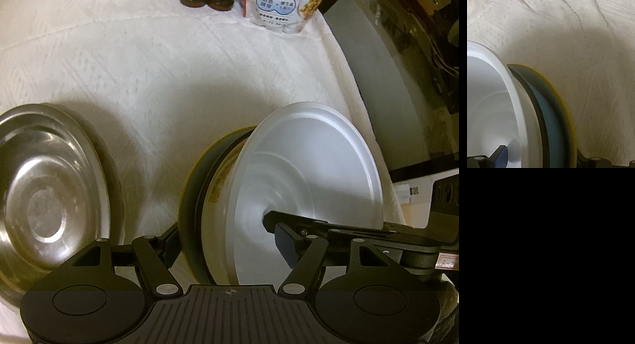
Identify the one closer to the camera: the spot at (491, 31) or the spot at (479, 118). The spot at (479, 118), I think.
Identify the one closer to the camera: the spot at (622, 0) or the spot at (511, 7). The spot at (622, 0), I think.
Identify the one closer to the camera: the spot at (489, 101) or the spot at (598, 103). The spot at (489, 101), I think.
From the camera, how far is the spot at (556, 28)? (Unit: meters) The camera is 0.232 metres from the spot at (556, 28).
